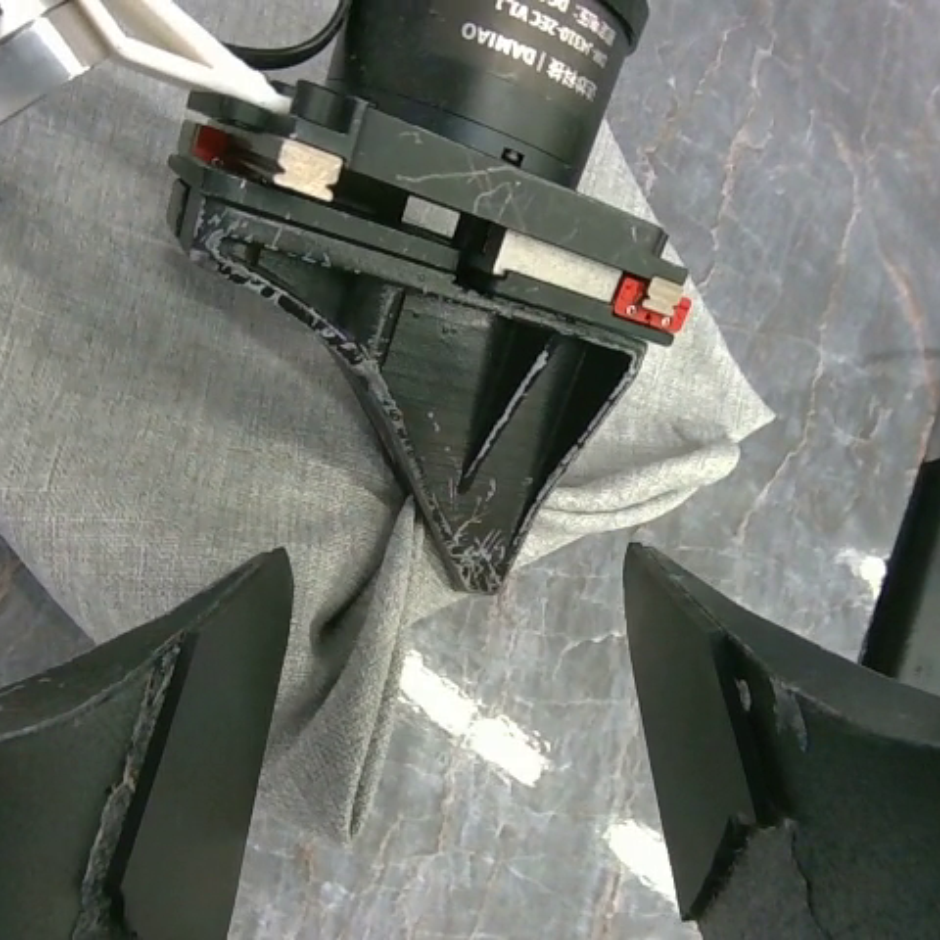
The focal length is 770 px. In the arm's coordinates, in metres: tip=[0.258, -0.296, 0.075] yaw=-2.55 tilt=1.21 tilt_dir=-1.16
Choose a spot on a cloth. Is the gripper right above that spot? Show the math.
Cloth: pixel (147, 429)
Going straight down, the gripper lands at: (383, 596)
Error right in the picture ≈ -0.056 m
Error up in the picture ≈ 0.042 m
Picture right, in the arm's axes = (cos(yaw), sin(yaw)) = (cos(-2.55), sin(-2.55)) = (-0.830, -0.558)
Picture up, in the arm's axes = (-sin(yaw), cos(yaw)) = (0.558, -0.830)
Move = error right × picture right + error up × picture up = -0.056 × (-0.830, -0.558) + 0.042 × (0.558, -0.830) = (0.070, -0.004) m
Goal = tip + move = (0.258, -0.296) + (0.070, -0.004) = (0.328, -0.300) m
Distance to move = √(0.070² + (-0.004)²) = 0.070 m
Lined up (within 0.02 m)? 0.070 ≥ 0.02, so no
